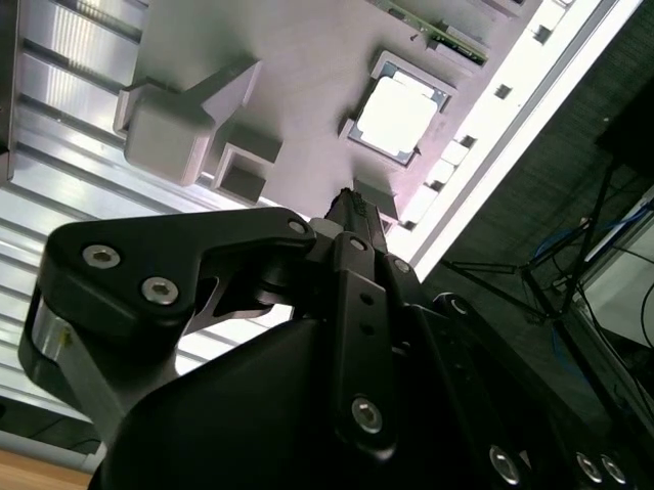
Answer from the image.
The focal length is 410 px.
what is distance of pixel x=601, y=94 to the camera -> 105.7 cm
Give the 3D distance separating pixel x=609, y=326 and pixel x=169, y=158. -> 154.0 cm
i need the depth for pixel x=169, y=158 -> 15.6 cm
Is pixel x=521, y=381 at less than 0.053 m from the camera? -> no
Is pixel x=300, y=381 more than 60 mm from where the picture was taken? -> yes
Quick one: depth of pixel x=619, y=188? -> 117.4 cm
